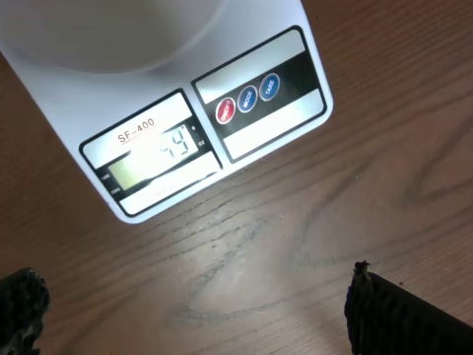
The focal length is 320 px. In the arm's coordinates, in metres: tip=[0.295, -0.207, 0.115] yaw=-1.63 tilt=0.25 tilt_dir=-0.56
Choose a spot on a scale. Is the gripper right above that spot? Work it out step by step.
Scale: at (163, 126)
Going straight down, the gripper lands at: (176, 191)
Error right in the picture: about -0.007 m
Error up in the picture: about 0.040 m
Picture right, in the arm's axes = (cos(yaw), sin(yaw)) = (cos(-1.63), sin(-1.63)) = (-0.059, -0.998)
Picture up, in the arm's axes = (-sin(yaw), cos(yaw)) = (0.998, -0.059)
Move = error right * picture right + error up * picture up = -0.007 * (-0.059, -0.998) + 0.040 * (0.998, -0.059) = (0.040, 0.005) m
New position = tip + move = (0.295, -0.207) + (0.040, 0.005) = (0.335, -0.202) m
Distance to move = sqrt(0.040^2 + 0.005^2) = 0.040 m
Lined up (within 0.02 m)? 0.040 >= 0.02, so no
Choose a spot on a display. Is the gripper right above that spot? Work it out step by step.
Display: at (161, 153)
Going straight down, the gripper lands at: (176, 191)
Error right in the picture: about -0.008 m
Error up in the picture: about 0.025 m
Picture right, in the arm's axes = (cos(yaw), sin(yaw)) = (cos(-1.63), sin(-1.63)) = (-0.059, -0.998)
Picture up, in the arm's axes = (-sin(yaw), cos(yaw)) = (0.998, -0.059)
Move = error right * picture right + error up * picture up = -0.008 * (-0.059, -0.998) + 0.025 * (0.998, -0.059) = (0.025, 0.007) m
New position = tip + move = (0.295, -0.207) + (0.025, 0.007) = (0.320, -0.200) m
Distance to move = sqrt(0.025^2 + 0.007^2) = 0.026 m
Lined up (within 0.02 m)? 0.026 >= 0.02, so no
